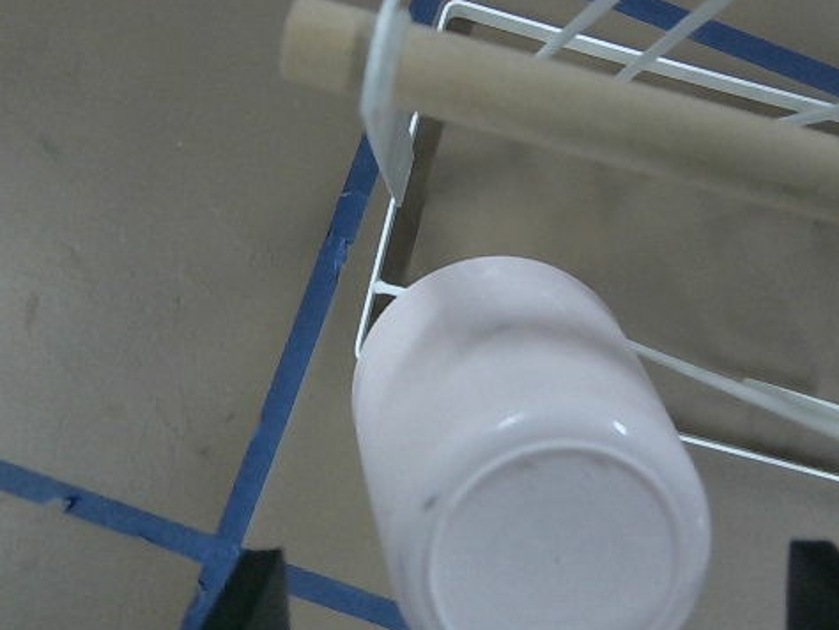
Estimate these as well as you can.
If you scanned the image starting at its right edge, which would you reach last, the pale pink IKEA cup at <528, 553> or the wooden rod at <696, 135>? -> The pale pink IKEA cup.
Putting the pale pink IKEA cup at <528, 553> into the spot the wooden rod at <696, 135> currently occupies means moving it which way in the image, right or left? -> Right.
